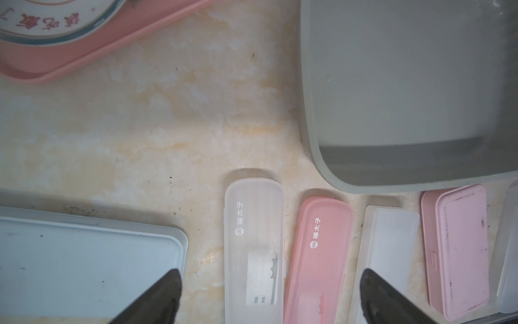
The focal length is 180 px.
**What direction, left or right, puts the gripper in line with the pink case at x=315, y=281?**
right

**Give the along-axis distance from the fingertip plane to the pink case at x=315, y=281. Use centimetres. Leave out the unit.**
9.8

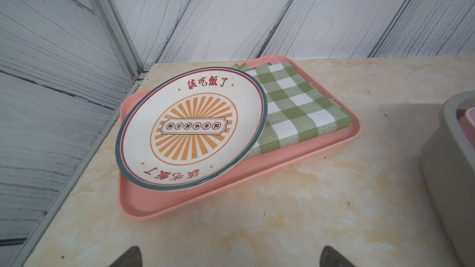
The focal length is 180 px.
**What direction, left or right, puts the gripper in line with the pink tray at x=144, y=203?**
left

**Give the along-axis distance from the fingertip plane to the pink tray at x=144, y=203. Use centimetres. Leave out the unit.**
8.5

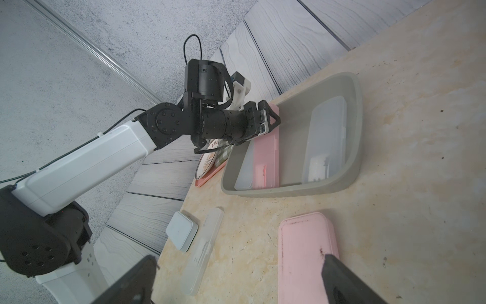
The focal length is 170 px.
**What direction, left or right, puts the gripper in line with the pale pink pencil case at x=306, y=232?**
right

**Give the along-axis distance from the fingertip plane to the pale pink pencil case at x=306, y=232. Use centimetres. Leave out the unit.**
13.0

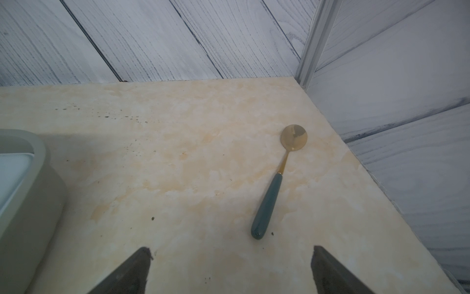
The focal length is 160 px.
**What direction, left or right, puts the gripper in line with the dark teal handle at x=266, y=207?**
right

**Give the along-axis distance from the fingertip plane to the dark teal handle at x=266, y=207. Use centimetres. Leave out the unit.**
8.1

